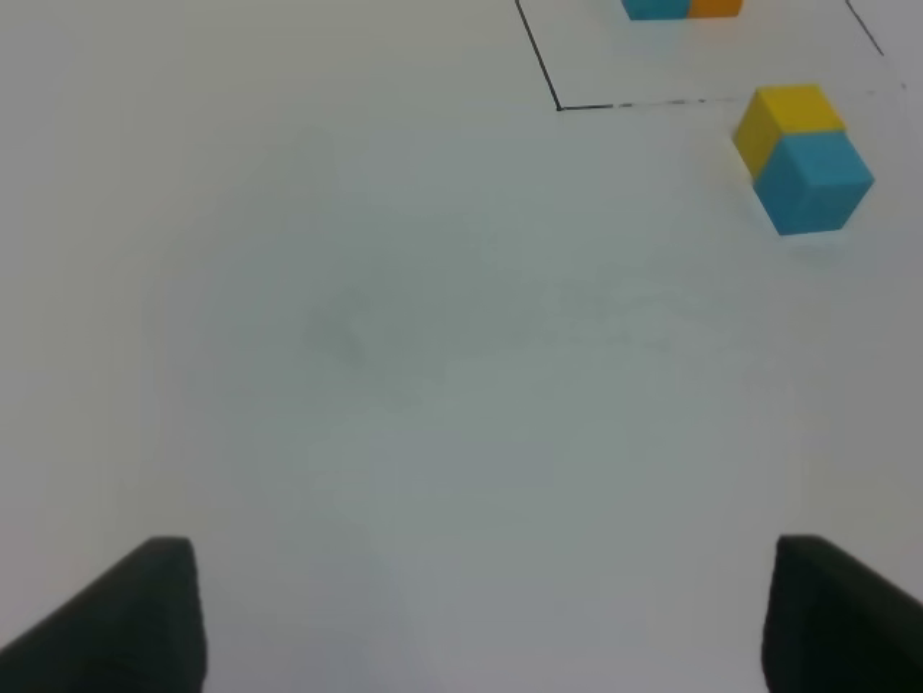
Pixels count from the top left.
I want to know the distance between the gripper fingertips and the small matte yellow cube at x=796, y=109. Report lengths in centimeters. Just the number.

44.0

